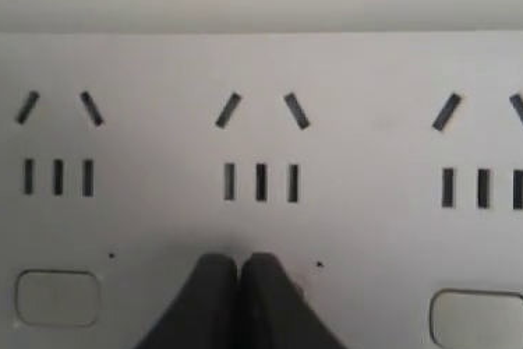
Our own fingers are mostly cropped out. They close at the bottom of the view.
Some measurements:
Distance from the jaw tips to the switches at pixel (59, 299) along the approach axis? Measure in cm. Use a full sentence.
The along-axis distance from the fingertips to the switches at pixel (59, 299) works out to 2.3 cm.
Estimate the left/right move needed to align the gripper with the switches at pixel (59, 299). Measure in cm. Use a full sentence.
The left-right offset of the switches at pixel (59, 299) with respect to the end effector is 3.7 cm left.
